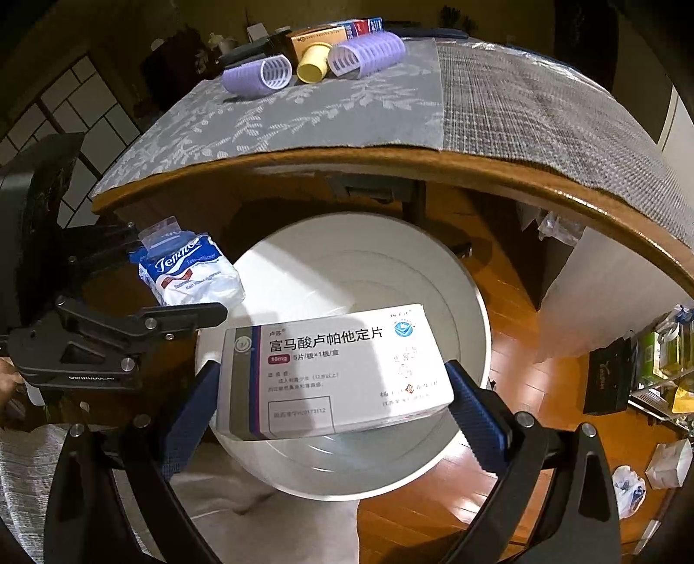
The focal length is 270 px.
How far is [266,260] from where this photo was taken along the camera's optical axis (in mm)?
291

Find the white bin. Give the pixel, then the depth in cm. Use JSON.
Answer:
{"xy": [460, 300], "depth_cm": 21.8}

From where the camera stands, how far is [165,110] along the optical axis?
86.06 inches

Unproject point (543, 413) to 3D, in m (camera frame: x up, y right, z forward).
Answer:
(-0.443, 0.767, 0.682)

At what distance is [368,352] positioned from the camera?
0.102m

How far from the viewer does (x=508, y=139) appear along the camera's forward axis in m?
0.100

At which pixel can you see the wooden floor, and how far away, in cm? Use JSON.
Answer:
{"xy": [463, 488], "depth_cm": 64.8}

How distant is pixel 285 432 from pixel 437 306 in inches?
8.44

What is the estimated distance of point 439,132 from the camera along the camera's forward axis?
0.111m

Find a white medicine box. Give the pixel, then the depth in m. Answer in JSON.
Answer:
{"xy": [334, 369], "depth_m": 0.099}

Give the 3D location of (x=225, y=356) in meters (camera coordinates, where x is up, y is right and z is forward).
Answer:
(-0.027, -0.046, 0.105)

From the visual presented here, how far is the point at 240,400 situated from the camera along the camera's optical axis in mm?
91

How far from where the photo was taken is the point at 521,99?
11.8 cm

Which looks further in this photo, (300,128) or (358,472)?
(358,472)

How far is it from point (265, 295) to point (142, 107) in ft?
11.549

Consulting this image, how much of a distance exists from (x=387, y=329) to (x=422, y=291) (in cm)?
18.0

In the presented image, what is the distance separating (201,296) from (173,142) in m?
0.185

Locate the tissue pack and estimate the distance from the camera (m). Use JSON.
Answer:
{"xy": [191, 269], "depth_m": 0.149}

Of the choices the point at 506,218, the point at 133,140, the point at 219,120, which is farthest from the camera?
the point at 133,140

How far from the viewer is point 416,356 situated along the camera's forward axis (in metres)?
0.099

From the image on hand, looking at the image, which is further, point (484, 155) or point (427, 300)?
point (427, 300)
